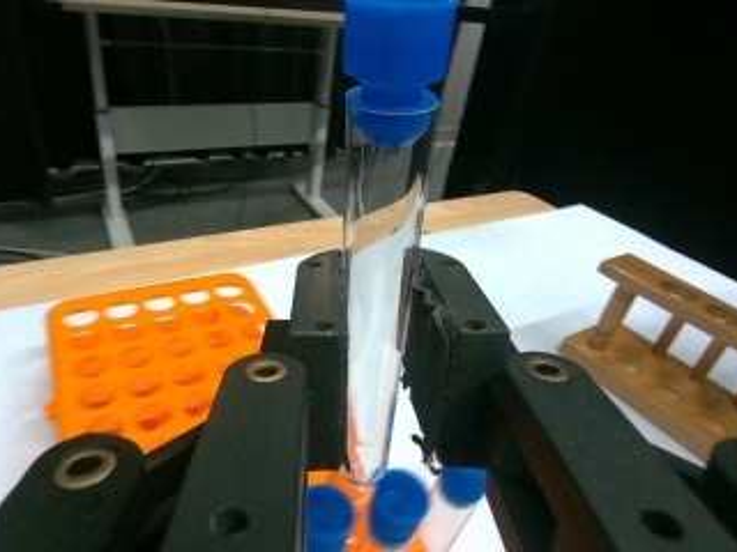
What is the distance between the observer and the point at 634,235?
0.63 metres

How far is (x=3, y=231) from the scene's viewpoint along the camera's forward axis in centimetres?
153.5

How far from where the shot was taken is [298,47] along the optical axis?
2.09 metres

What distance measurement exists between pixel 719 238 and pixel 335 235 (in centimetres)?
86.7

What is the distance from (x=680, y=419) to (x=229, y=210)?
1747 millimetres

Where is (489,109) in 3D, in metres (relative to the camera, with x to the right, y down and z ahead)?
(0.356, -0.496, 1.517)

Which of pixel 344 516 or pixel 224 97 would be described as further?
pixel 224 97

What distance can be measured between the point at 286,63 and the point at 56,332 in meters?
2.07

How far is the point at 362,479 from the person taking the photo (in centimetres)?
10.9

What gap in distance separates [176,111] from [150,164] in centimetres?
55.7

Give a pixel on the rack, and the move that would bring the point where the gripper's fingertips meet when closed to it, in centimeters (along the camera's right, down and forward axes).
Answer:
(141, 355), offset (-12.6, 3.6, 15.2)

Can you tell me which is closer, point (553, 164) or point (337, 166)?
point (553, 164)

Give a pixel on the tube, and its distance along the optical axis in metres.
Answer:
[385,196], 0.070 metres

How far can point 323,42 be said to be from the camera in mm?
1690

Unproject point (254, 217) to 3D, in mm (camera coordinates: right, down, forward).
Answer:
(-434, -222, 1870)

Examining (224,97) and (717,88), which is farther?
(224,97)

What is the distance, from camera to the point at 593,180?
50.66 inches

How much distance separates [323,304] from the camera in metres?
0.09

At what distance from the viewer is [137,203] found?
1.81 meters
